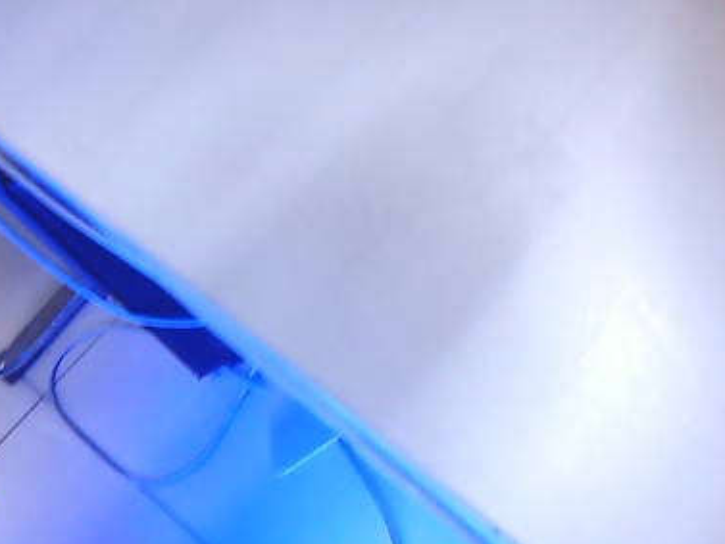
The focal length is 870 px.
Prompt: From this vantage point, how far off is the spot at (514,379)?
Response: Looks like 274 millimetres.

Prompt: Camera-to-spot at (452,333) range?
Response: Around 286 millimetres.

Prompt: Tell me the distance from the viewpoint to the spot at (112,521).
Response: Its depth is about 1097 millimetres.

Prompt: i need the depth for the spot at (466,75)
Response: Roughly 336 millimetres.

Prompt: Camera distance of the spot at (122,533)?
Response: That's 1088 millimetres.

